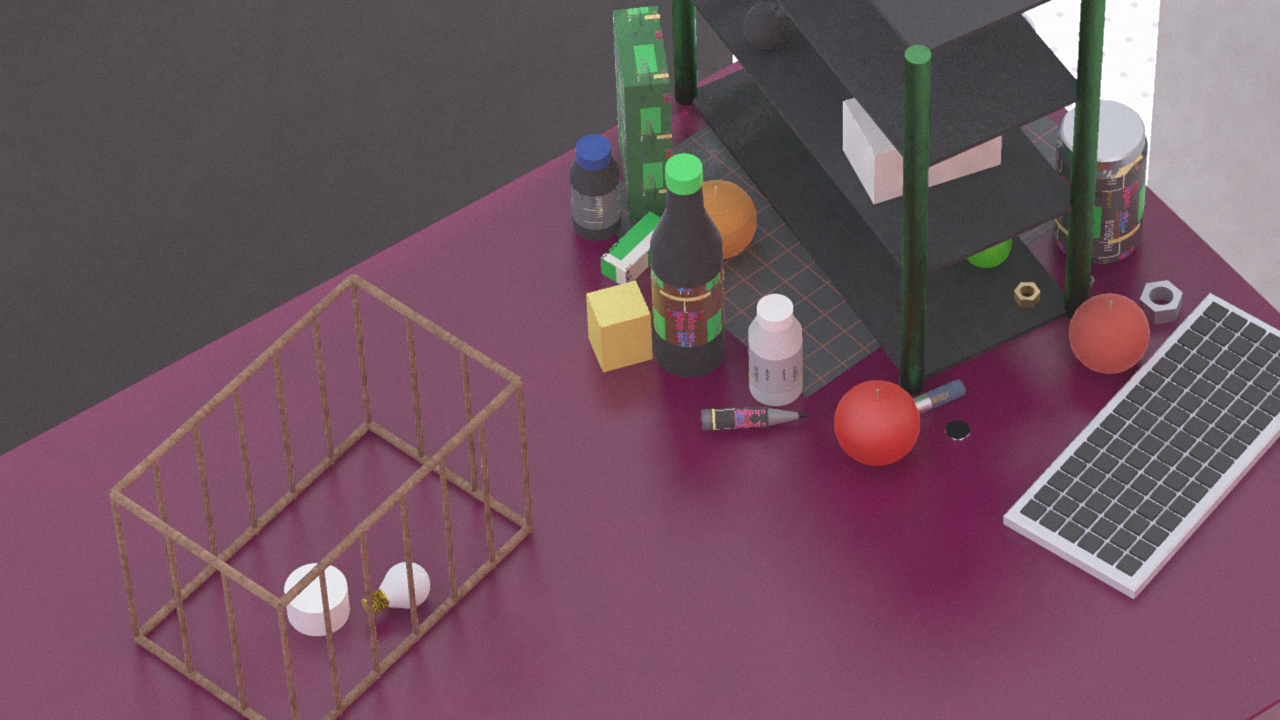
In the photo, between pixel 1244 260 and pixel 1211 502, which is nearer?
pixel 1211 502

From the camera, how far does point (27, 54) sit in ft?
14.860

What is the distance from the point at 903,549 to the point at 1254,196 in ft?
2.947

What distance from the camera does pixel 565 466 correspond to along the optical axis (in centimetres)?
432.8

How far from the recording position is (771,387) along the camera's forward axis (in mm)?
4344

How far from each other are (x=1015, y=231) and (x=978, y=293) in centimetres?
14.4

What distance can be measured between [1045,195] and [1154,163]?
0.857 metres

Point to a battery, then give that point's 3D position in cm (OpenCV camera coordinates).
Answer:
(939,396), at (25.0, 3.1, 434.8)

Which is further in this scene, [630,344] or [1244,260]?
[1244,260]

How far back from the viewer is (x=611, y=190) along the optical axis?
4.445 meters

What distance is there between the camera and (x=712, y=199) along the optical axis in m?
4.429

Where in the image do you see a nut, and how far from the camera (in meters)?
[1027, 289], 4.425 meters

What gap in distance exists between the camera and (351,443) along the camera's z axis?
4.342m

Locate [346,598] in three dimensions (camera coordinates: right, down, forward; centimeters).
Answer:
(-23.8, 19.3, 421.5)

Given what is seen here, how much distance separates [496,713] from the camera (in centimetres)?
416.7

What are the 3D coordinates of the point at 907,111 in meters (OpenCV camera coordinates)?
(0.211, -0.196, 4.103)

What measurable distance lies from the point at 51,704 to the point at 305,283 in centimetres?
88.0

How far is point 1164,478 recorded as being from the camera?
428.4 centimetres
